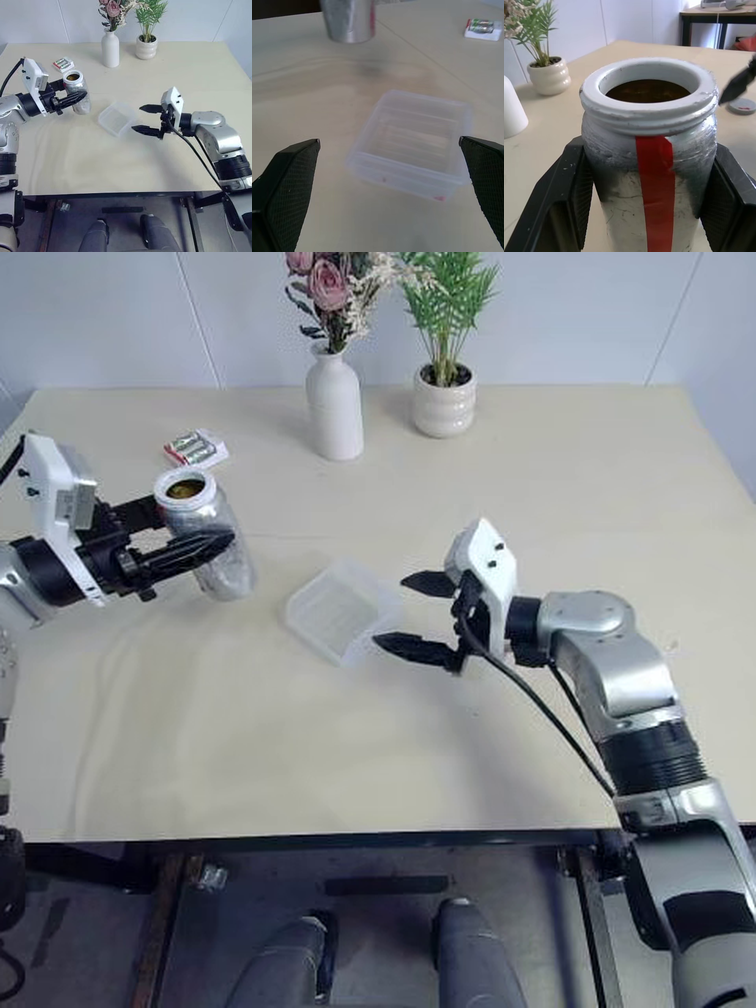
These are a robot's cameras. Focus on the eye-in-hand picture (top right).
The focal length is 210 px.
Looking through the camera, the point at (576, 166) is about 2.6 inches away.
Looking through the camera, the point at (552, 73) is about 20.1 inches away.
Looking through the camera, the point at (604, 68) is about 3.0 inches away.
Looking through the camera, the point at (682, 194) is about 2.5 inches away.
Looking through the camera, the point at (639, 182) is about 2.4 inches away.
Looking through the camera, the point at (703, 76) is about 2.6 inches away.
